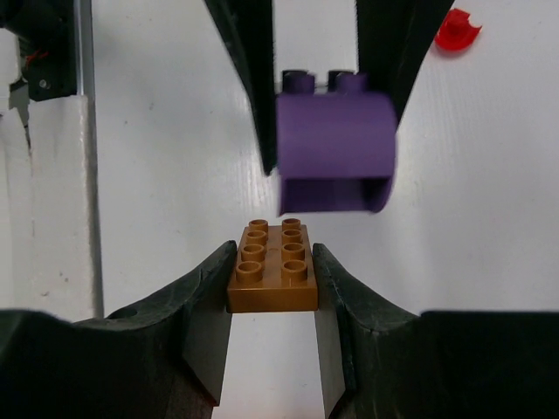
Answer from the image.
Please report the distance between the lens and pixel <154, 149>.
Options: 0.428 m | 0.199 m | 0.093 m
0.428 m

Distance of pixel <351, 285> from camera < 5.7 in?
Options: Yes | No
Yes

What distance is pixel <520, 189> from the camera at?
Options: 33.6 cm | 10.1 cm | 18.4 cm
33.6 cm

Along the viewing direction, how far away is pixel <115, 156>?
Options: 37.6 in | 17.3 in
17.3 in

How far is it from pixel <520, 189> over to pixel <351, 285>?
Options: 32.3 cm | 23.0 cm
32.3 cm

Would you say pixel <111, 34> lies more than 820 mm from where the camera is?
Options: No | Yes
No

